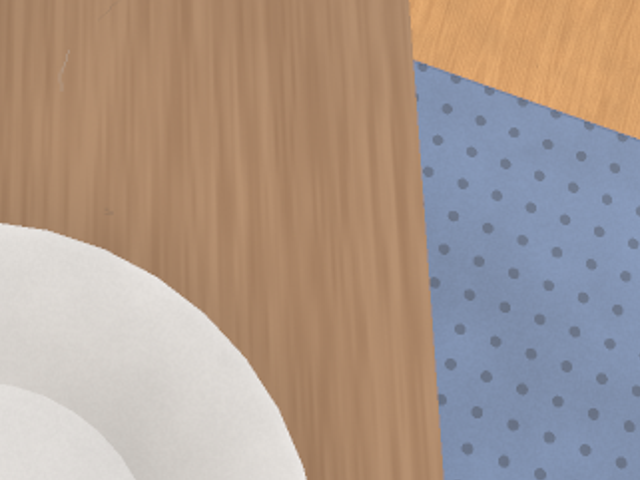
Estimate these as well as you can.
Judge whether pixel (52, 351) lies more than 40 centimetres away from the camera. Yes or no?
No

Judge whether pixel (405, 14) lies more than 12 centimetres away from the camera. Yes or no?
Yes

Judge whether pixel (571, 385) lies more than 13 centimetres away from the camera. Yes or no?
Yes

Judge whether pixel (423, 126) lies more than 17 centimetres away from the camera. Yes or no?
Yes

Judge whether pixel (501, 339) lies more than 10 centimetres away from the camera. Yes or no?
Yes

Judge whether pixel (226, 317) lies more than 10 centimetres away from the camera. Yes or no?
Yes

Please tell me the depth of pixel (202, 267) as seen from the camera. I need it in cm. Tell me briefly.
Maybe 22.5 centimetres.

